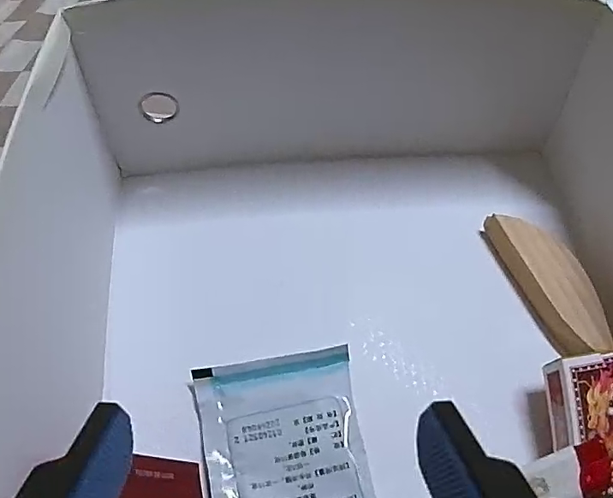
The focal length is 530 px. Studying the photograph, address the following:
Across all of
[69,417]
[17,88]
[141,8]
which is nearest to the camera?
[69,417]

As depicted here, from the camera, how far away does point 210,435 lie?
0.205m

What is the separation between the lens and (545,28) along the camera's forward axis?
0.221 m

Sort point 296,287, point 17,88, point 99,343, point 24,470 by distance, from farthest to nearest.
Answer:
point 17,88 → point 296,287 → point 99,343 → point 24,470

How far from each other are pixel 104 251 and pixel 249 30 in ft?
0.406

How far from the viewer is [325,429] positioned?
202mm

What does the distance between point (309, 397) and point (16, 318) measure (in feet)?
0.393

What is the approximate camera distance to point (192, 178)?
0.280m

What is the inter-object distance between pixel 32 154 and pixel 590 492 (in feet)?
0.786

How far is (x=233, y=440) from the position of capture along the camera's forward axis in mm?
203

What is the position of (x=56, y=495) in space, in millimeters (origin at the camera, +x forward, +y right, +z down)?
(74, -41, 41)

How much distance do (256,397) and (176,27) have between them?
161 mm

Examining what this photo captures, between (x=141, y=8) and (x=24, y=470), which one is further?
(x=141, y=8)

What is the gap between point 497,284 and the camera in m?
0.250

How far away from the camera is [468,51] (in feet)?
0.764

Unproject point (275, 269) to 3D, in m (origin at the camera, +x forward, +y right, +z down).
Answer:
(0.253, -0.015, 0.010)

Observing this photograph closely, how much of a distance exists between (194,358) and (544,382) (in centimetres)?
15.6

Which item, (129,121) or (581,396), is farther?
(129,121)

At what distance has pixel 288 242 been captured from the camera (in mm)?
261

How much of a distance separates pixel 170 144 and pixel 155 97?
32 mm

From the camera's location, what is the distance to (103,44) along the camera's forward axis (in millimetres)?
209

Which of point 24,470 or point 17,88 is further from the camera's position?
point 17,88

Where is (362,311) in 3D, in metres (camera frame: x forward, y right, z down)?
(0.242, 0.026, 0.029)
